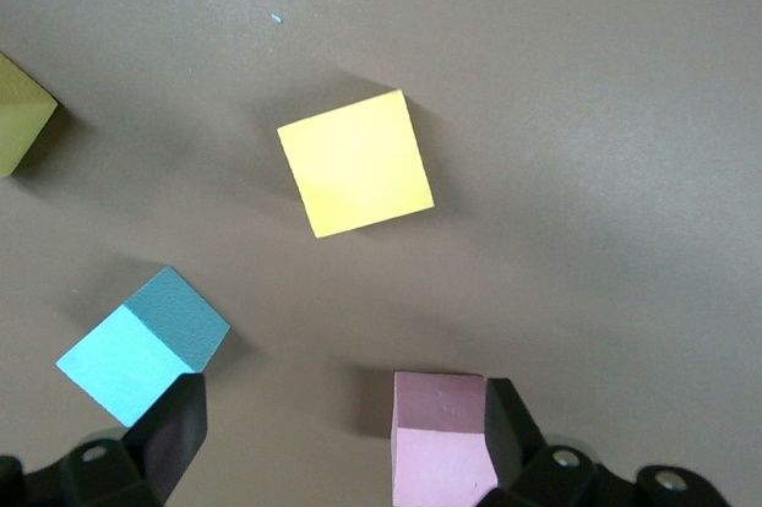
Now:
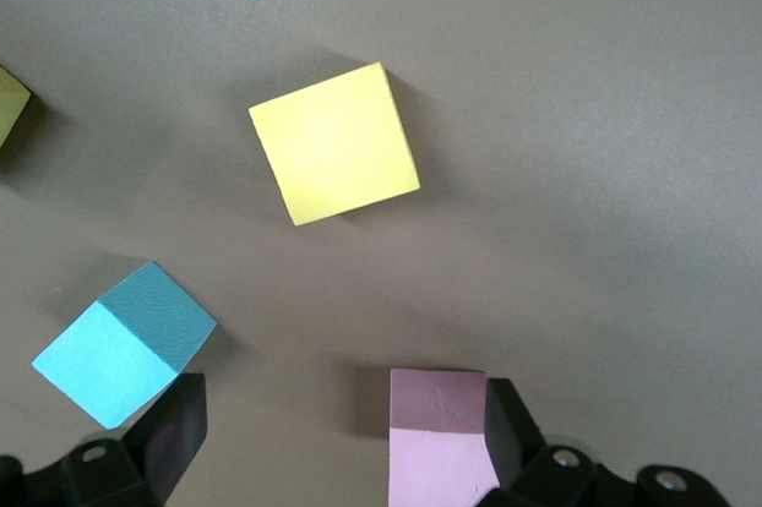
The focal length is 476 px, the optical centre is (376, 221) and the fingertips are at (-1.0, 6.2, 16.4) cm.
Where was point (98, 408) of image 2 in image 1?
[119, 406]
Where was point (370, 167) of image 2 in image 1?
[389, 186]
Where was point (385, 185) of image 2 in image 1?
[401, 202]
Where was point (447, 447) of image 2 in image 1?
[450, 446]
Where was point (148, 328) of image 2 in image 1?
[170, 331]
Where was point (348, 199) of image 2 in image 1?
[367, 214]
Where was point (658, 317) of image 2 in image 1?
[645, 326]
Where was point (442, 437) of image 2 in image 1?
[445, 437]
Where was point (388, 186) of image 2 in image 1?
[405, 204]
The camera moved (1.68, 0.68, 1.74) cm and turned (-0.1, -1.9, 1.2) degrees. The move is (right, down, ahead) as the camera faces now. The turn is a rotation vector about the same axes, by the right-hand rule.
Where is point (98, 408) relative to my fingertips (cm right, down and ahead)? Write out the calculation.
Same point in image 1: (119, 406)
Lens distortion: small
Corrected for the turn = (119, 406) rotated by (0.1, 1.9, -1.2) degrees = (143, 407)
Parallax in x = 143 − 98 = 45 px
Pixels from centre = 143 − 376 = -233 px
Depth = (focal length × move right − pixels from centre × move ahead) ÷ parallax = (476 × 1.68 − (-233) × 1.74) ÷ 45 = (799.68 − (-405.42)) ÷ 45 = 1205.1 ÷ 45 = 26.8 cm
Right of the camera ≈ -15.9 cm
Down from the camera ≈ 10.6 cm
Offset = (right, down, depth) − fingertips = (-15.9, 10.6, 26.8) − (-1.0, 6.2, 16.4) = (-14.9, 4.4, 10.4) cm
Is that point where the fingertips would close? no
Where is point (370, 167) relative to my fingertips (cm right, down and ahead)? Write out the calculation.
Same point in image 1: (389, 186)
Lens distortion: small
Corrected for the turn = (389, 186) rotated by (0.1, 1.9, -1.2) degrees = (404, 185)
Parallax in x = 404 − 370 = 34 px
Pixels from centre = 404 − 376 = 28 px
Depth = (focal length × move right − pixels from centre × move ahead) ÷ parallax = (476 × 1.68 − 28 × 1.74) ÷ 34 = (799.68 − 48.72) ÷ 34 = 750.96 ÷ 34 = 22.1 cm
Right of the camera = (x − centre x) × depth ÷ focal length = (370 − 376) × 22.1 ÷ 476 = -0.3 cm
Down from the camera = (y − centre y) × depth ÷ focal length = (167 − 221) × 22.1 ÷ 476 = -2.5 cm
Offset = (right, down, depth) − fingertips = (-0.3, -2.5, 22.1) − (-1.0, 6.2, 16.4) = (0.7, -8.7, 5.7) cm
Is that point where the fingertips would close? no
